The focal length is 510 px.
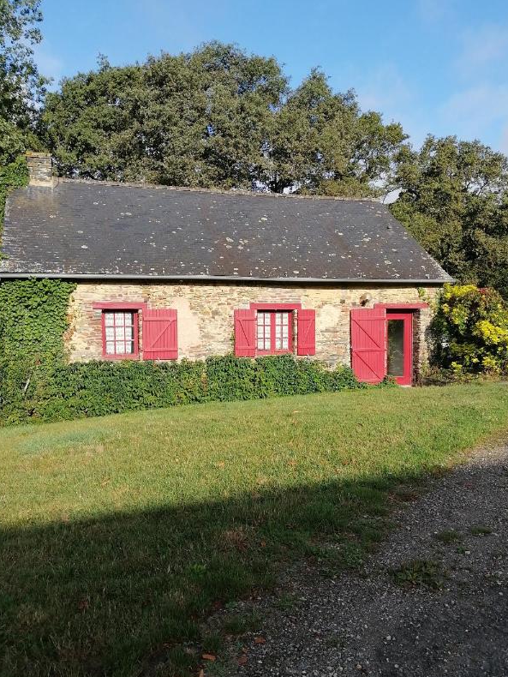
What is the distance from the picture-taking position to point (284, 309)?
1436cm

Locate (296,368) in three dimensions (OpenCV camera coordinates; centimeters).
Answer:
(119, 84, 1404)

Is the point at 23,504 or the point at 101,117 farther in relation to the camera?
the point at 101,117

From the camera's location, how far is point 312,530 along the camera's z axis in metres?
4.48

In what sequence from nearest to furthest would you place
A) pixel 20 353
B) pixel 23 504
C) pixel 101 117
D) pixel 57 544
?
pixel 57 544
pixel 23 504
pixel 20 353
pixel 101 117

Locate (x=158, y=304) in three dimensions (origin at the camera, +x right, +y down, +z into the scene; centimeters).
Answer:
(-249, -87, 1338)

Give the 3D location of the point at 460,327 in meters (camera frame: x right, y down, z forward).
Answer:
(5.80, -0.30, 14.21)

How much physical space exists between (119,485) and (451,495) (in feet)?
12.2

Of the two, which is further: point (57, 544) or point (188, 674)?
point (57, 544)

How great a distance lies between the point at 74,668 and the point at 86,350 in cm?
1083

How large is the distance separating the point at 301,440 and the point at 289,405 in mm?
3626

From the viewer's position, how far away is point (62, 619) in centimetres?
321

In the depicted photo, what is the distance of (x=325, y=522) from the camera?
4.61 m

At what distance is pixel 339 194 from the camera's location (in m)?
28.0

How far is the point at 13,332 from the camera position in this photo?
40.3ft

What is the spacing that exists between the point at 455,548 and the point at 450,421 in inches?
184

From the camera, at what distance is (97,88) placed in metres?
28.5

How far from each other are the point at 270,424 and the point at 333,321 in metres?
6.37

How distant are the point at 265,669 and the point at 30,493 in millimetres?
4132

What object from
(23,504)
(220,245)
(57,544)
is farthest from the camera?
(220,245)

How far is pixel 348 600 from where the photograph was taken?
3.36 metres

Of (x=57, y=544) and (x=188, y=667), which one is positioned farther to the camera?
(x=57, y=544)

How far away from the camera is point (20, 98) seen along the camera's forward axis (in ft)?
81.4
